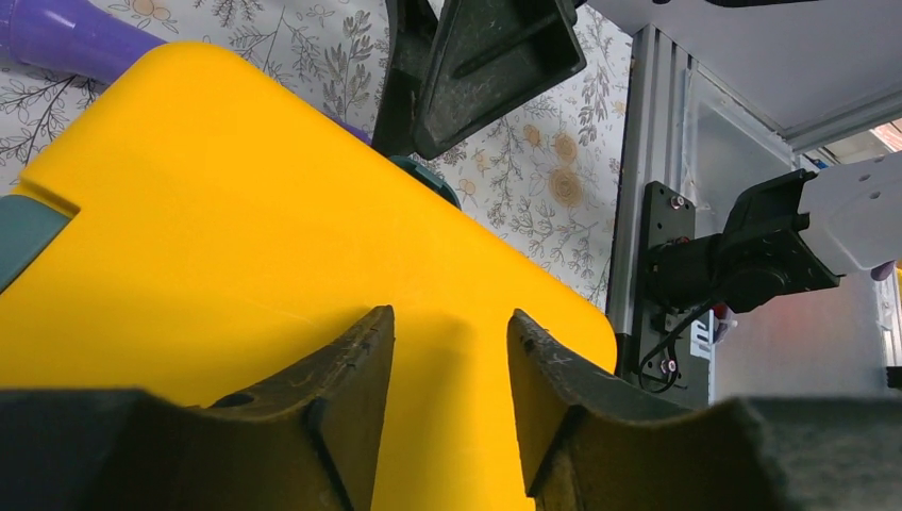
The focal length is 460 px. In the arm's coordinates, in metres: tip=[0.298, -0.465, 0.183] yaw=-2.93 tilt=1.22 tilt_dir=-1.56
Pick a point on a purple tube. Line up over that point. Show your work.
Purple tube: at (61, 36)
Spot straight below the gripper: (433, 322)
Gap right in the picture ≈ -0.154 m
Gap up in the picture ≈ 0.146 m
Picture right, in the arm's axes = (cos(yaw), sin(yaw)) = (cos(-2.93), sin(-2.93)) = (-0.978, -0.210)
Picture up, in the arm's axes = (-sin(yaw), cos(yaw)) = (0.210, -0.978)
Move = gap right × picture right + gap up × picture up = -0.154 × (-0.978, -0.210) + 0.146 × (0.210, -0.978) = (0.181, -0.110) m
Goal = tip + move = (0.298, -0.465) + (0.181, -0.110) = (0.479, -0.575) m
Distance to move = √(0.181² + (-0.110)²) = 0.212 m
Lined up already (within 0.02 m)? 0.212 ≥ 0.02, so no
